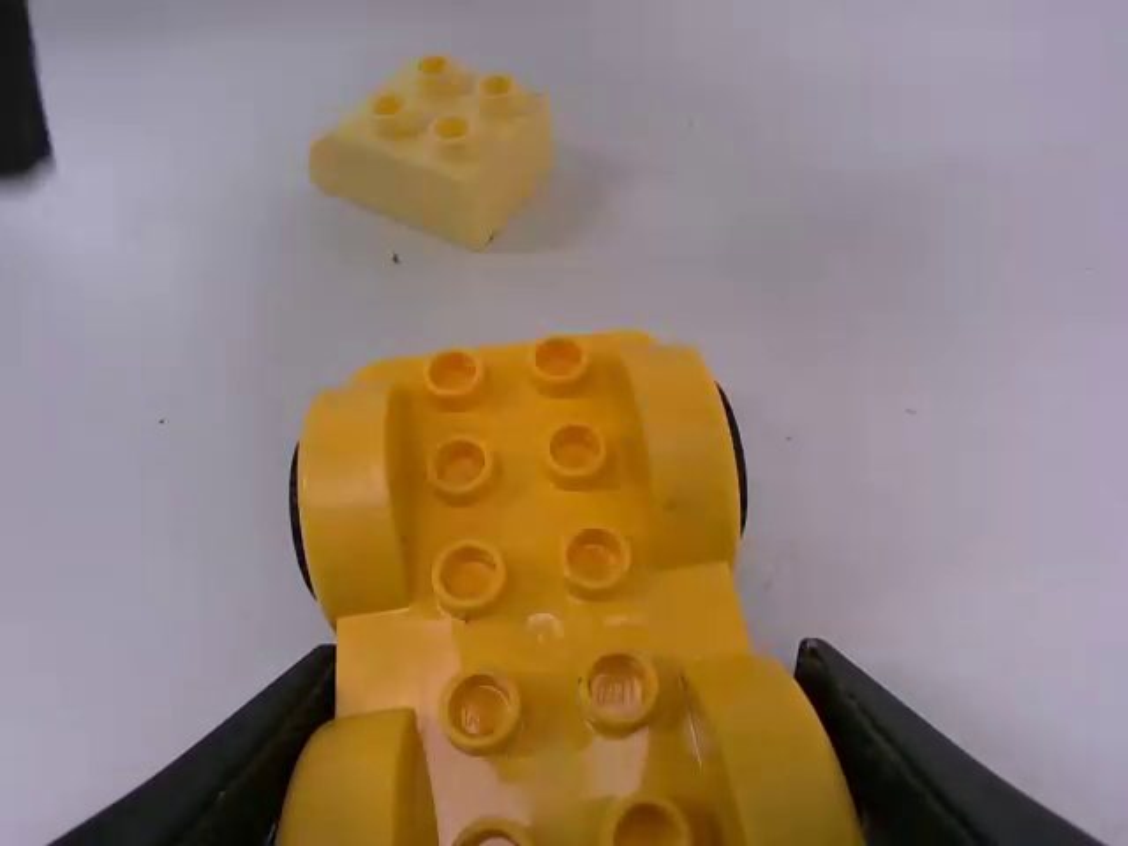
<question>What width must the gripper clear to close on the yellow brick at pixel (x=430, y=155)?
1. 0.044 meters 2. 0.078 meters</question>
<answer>1</answer>
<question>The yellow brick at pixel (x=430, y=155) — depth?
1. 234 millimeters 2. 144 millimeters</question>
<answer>2</answer>
